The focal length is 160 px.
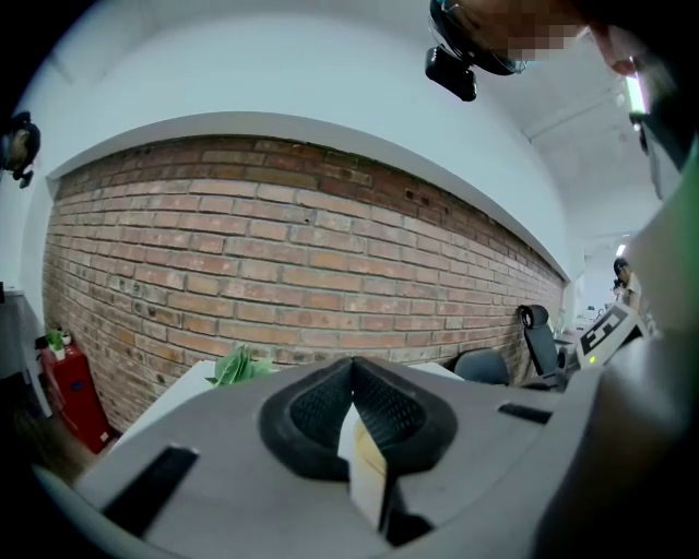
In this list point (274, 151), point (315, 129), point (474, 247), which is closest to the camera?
point (315, 129)

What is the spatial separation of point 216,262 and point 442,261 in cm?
74.5

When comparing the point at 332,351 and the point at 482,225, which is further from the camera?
the point at 482,225

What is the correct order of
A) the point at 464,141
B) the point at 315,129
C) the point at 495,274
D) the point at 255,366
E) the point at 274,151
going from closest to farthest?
the point at 255,366, the point at 315,129, the point at 274,151, the point at 464,141, the point at 495,274

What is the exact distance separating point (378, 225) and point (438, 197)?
1.043ft

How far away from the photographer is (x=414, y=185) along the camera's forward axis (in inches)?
21.50

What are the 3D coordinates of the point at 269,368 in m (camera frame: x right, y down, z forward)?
(-0.172, 0.192, 0.306)

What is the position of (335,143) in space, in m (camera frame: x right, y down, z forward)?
(-0.042, -0.395, 0.401)

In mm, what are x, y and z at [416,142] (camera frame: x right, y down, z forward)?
(198, -408, 389)

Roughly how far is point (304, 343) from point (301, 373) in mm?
405

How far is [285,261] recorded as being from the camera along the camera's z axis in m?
0.43

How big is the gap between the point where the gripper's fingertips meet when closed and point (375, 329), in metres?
0.41

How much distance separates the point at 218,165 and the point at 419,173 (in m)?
0.65

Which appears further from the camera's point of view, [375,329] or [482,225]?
[482,225]

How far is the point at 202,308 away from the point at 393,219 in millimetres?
641

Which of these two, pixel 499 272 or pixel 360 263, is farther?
pixel 499 272

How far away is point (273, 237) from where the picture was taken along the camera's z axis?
42.3 centimetres

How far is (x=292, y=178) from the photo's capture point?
1.423ft

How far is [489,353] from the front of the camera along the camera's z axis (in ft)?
1.95

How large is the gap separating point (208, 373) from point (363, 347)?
43.9 cm

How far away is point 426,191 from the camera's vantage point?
0.56 m

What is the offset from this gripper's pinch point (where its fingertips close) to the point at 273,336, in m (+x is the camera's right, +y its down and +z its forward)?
(-0.220, 0.108, 0.309)

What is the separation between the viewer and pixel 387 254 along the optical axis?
20.21 inches

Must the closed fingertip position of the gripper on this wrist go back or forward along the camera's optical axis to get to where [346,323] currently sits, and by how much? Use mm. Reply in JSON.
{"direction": "forward", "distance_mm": 366}

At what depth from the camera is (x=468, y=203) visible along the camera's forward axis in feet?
2.06

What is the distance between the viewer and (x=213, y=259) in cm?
37.6

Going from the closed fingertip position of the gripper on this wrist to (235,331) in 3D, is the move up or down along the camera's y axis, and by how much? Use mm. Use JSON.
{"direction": "down", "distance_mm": 92}
